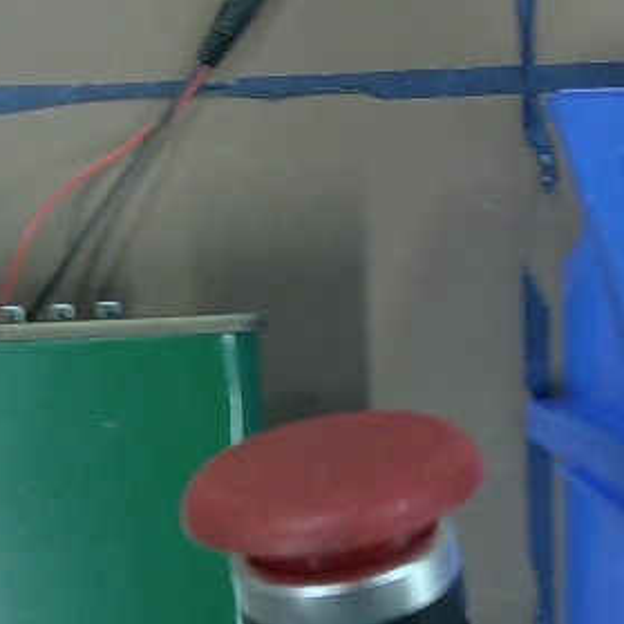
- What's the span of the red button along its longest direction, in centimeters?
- 4.2 centimetres
